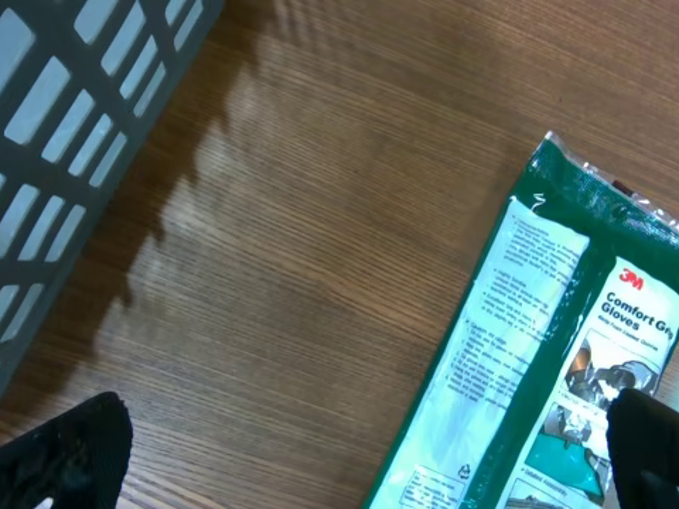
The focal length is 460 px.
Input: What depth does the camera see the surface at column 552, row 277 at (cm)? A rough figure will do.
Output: 26 centimetres
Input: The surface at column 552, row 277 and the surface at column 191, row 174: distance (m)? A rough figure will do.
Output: 0.21 metres
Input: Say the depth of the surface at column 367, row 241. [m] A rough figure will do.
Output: 0.27 metres
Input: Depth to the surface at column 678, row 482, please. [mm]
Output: 68 millimetres
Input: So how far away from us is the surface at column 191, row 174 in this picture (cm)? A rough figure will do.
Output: 26 centimetres
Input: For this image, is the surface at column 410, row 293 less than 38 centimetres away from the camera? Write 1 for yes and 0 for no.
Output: 1
